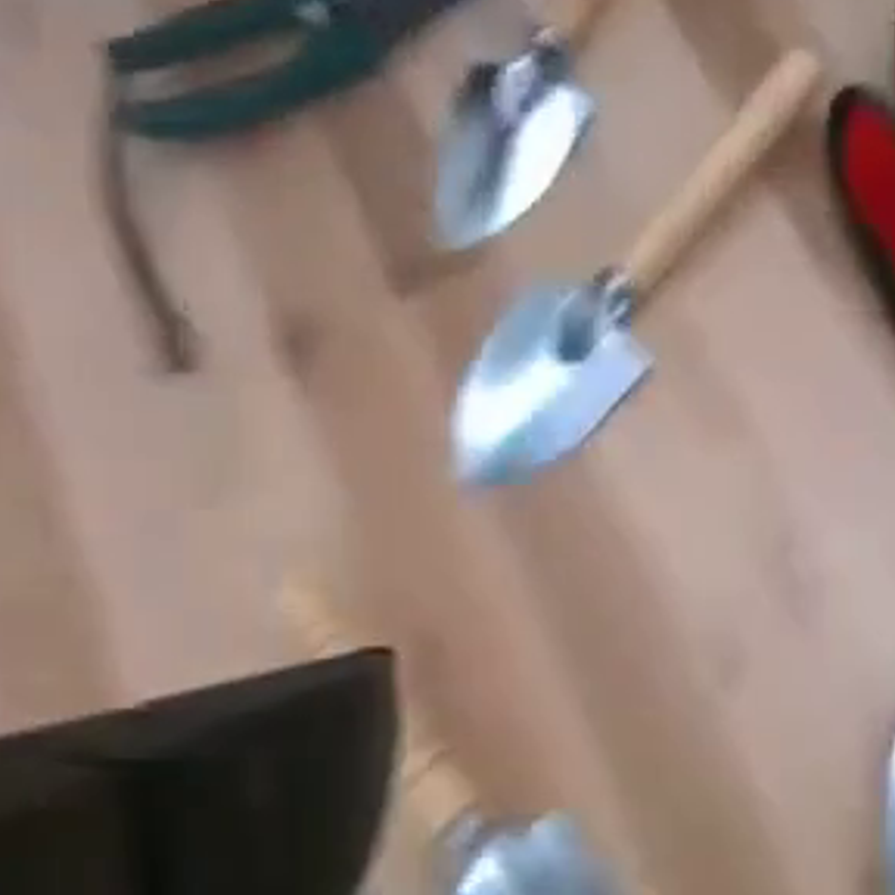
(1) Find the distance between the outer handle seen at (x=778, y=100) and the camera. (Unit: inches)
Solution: Its depth is about 13.1 in.
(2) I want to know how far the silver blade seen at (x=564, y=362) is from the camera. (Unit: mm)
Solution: 330 mm.
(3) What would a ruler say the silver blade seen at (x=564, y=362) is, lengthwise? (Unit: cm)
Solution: Around 7.5 cm, longest side.
